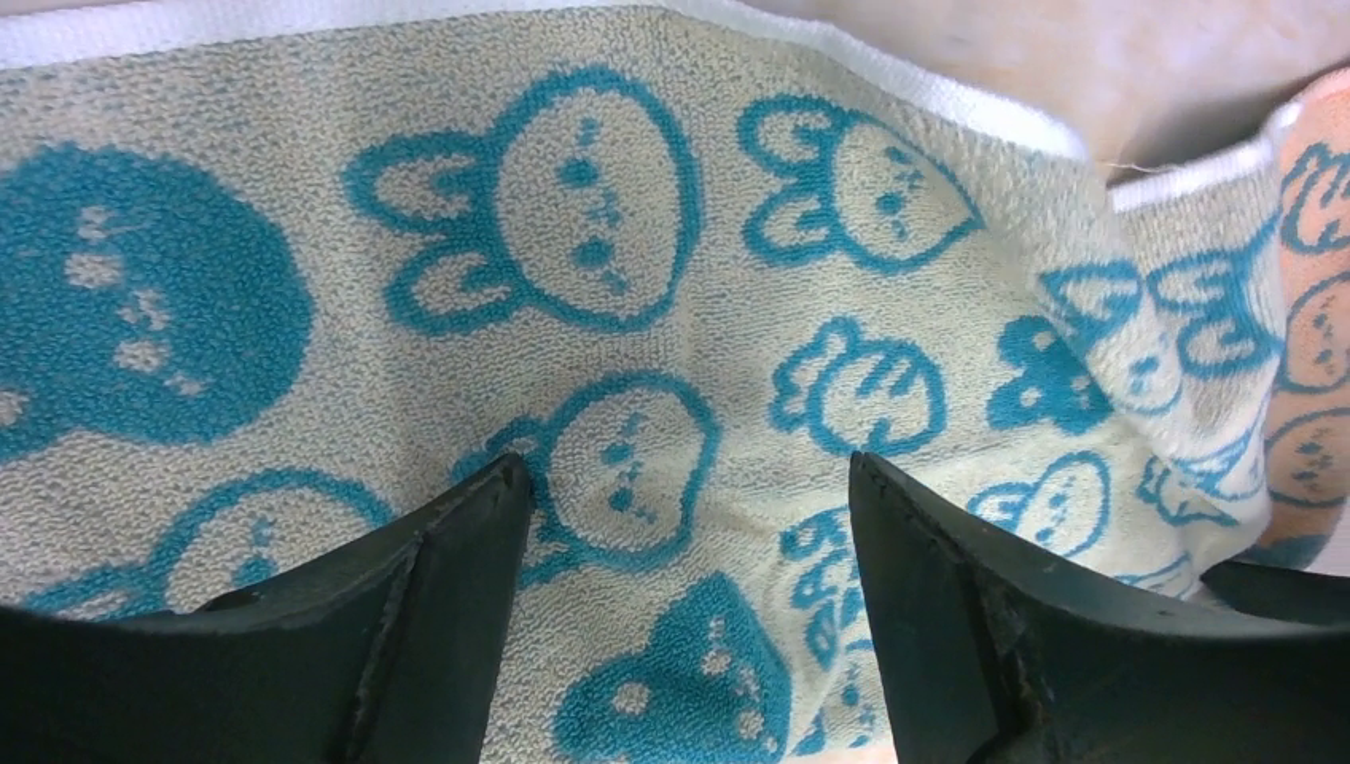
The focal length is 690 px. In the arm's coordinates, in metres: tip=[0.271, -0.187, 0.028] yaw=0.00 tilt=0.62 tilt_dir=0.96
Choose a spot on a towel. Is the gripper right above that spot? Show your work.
Towel: at (639, 242)
Where the gripper would land: (664, 444)
Gap right in the image ≈ -0.005 m
Gap up in the image ≈ 0.047 m
Image right, in the arm's axes = (cos(yaw), sin(yaw)) = (cos(0.00), sin(0.00)) = (1.000, 0.000)
Image up, in the arm's axes = (-sin(yaw), cos(yaw)) = (0.000, 1.000)
Move = gap right * image right + gap up * image up = -0.005 * (1.000, 0.000) + 0.047 * (0.000, 1.000) = (-0.005, 0.047) m
New position = tip + move = (0.271, -0.187) + (-0.005, 0.047) = (0.266, -0.140) m
Distance to move = sqrt((-0.005)^2 + 0.047^2) = 0.047 m
Lined up (within 0.02 m)? 0.047 >= 0.02, so no
